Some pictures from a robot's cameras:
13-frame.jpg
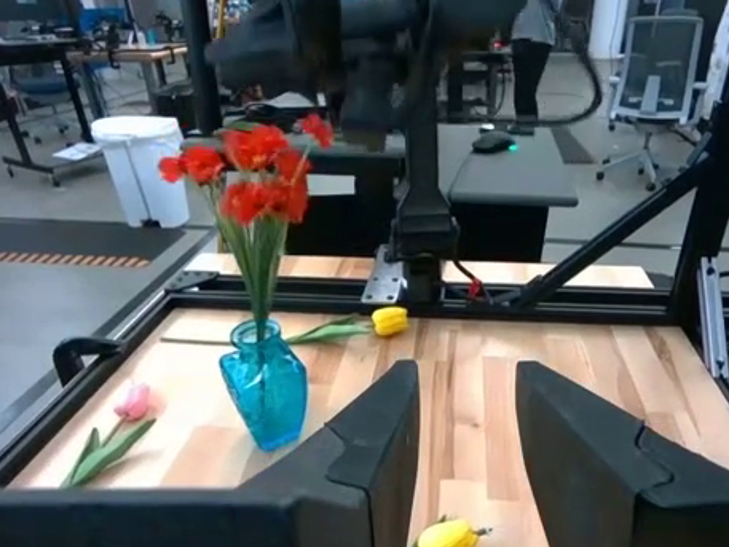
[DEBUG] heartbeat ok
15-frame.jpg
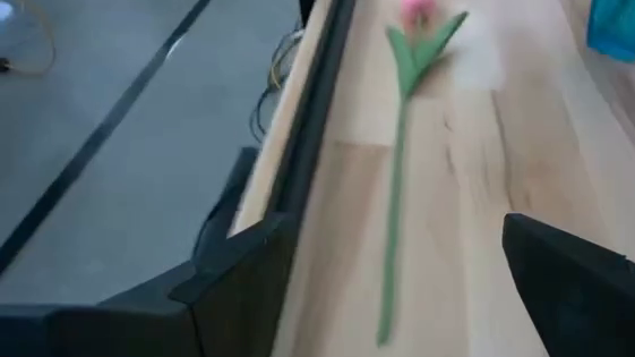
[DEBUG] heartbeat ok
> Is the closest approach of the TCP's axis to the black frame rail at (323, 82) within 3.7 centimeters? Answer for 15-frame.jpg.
No.
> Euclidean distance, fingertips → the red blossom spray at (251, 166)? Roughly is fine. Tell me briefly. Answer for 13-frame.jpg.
Around 39 centimeters to the red blossom spray at (251, 166).
